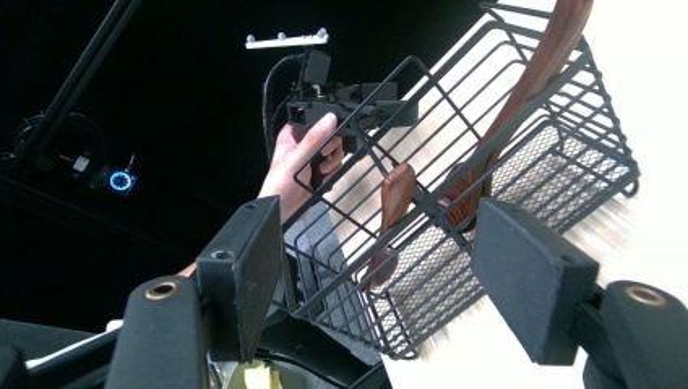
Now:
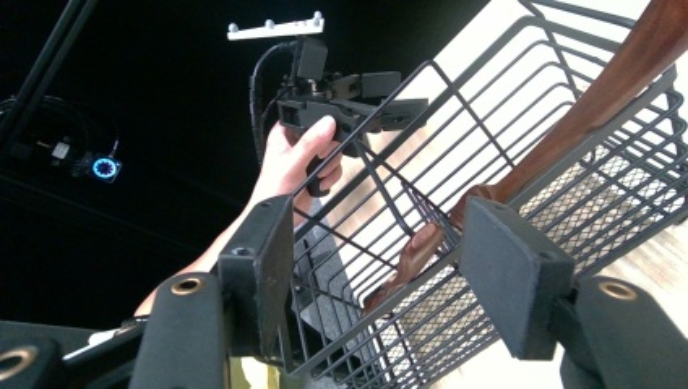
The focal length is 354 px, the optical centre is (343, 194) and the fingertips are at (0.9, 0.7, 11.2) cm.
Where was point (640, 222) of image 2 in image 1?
[587, 189]
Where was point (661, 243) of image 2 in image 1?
[616, 214]
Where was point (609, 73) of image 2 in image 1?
[537, 52]
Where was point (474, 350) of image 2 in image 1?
[457, 310]
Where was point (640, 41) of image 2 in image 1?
[552, 25]
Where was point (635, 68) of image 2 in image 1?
[551, 45]
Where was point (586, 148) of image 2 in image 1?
[527, 111]
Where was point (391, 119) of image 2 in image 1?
[386, 116]
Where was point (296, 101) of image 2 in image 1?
[302, 102]
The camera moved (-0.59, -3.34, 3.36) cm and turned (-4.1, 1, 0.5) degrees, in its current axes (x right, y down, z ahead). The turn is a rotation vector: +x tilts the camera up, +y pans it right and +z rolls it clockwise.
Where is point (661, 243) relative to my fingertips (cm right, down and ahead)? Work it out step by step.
In image 1: (616, 214)
Lens distortion: small
Corrected for the turn = (616, 214) rotated by (4.1, -1, -0.5) degrees = (606, 186)
Parallax in y = 186 - 243 = -57 px
Pixels from centre = 186 - 194 = -8 px
Depth = (focal length · move down - pixels from centre · move ahead) / parallax = (354 · (-3.34) - (-8) · 3.36) / (-57) = (-1182.36 - (-26.88)) / (-57) = -1155.48 / (-57) = 20.3 cm
Right of the camera ≈ 18.4 cm
Down from the camera ≈ 2.9 cm
Offset = (right, down, depth) - fingertips = (18.4, 2.9, 20.3) - (0.9, 0.7, 11.2) = (17.5, 2.2, 9.1) cm
Between the fingers? no
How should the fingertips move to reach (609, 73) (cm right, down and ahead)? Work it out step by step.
In image 1: (537, 52)
Lens distortion: small
Corrected for the turn = (537, 52) rotated by (4.1, -1, -0.5) degrees = (534, 21)
Parallax in x = 534 - 609 = -75 px
Pixels from centre = 534 - 343 = 191 px
Depth = (focal length · move right - pixels from centre · move ahead) / parallax = (354 · (-0.59) - 191 · 3.36) / (-75) = (-208.86 - 641.76) / (-75) = -850.62 / (-75) = 11.3 cm
Right of the camera = (x - centre x) · depth / focal length = (609 - 343) · 11.3 / 354 = 8.5 cm
Down from the camera = (y - centre y) · depth / focal length = (73 - 194) · 11.3 / 354 = -3.9 cm
Offset = (right, down, depth) - fingertips = (8.5, -3.9, 11.3) - (0.9, 0.7, 11.2) = (7.6, -4.6, 0.1) cm
Between the fingers? no
